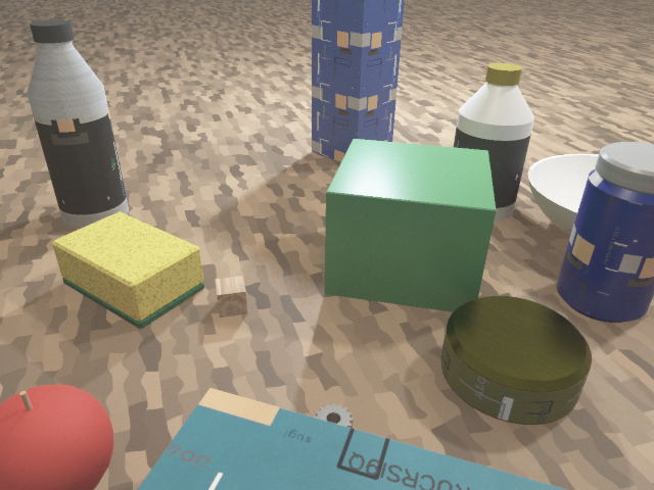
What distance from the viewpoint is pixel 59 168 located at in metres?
0.460

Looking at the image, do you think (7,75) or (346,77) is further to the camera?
(7,75)

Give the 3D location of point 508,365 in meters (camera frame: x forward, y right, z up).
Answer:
(0.297, 0.102, -0.068)

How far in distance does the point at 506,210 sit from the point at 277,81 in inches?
23.03

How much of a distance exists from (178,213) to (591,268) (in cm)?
36.7

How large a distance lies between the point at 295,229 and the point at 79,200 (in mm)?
197

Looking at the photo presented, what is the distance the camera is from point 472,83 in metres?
0.970

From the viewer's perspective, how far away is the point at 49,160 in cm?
46.1

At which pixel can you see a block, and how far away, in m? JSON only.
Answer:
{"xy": [231, 296], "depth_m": 0.376}

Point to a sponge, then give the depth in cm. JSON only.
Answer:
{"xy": [130, 267], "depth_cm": 36.7}

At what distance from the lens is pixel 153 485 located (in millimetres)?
217

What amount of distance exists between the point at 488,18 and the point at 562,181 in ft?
4.313

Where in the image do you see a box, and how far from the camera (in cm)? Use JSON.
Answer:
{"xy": [409, 224], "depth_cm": 36.2}

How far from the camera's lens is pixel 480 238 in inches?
14.03

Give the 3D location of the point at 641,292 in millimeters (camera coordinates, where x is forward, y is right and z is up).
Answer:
(365, 218, -33)

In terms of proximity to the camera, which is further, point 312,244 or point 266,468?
point 312,244

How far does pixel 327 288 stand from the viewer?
405 millimetres

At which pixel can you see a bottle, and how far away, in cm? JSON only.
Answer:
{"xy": [499, 132], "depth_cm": 46.7}

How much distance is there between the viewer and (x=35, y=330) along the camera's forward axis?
36.9 cm

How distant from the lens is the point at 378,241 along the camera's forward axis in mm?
375

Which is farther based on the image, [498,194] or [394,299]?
[498,194]
